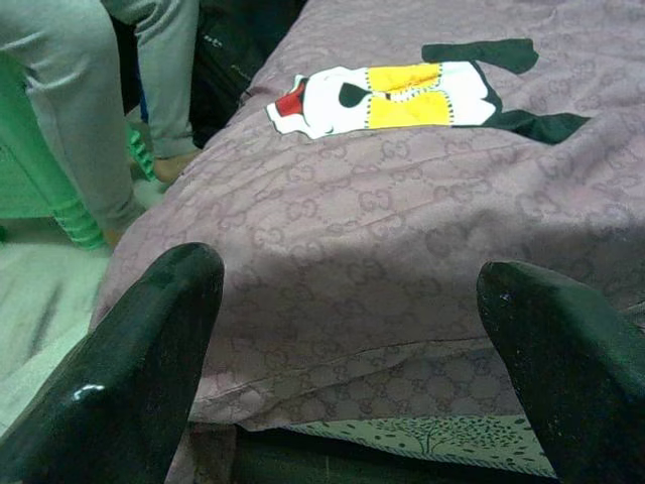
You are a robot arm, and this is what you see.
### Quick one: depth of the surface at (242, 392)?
Roughly 9.9 inches

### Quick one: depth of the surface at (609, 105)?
Roughly 11.2 inches

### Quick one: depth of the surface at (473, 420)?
Roughly 11.2 inches

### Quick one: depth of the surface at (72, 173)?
Roughly 28.3 inches

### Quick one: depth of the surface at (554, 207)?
Roughly 6.9 inches

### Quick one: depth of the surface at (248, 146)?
Roughly 12.3 inches

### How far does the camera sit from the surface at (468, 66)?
Roughly 14.5 inches

